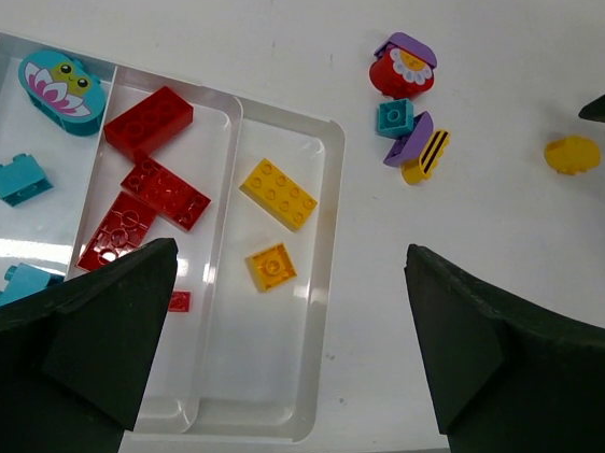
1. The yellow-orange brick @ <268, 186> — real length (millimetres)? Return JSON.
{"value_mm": 64}
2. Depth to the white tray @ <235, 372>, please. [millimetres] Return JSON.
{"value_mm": 349}
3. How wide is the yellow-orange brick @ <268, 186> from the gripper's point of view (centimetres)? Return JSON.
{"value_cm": 3.3}
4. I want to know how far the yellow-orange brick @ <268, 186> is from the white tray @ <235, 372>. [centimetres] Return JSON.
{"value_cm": 15.8}
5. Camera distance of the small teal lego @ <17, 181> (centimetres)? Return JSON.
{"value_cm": 28.5}
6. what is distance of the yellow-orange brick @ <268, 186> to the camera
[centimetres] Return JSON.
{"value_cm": 37.0}
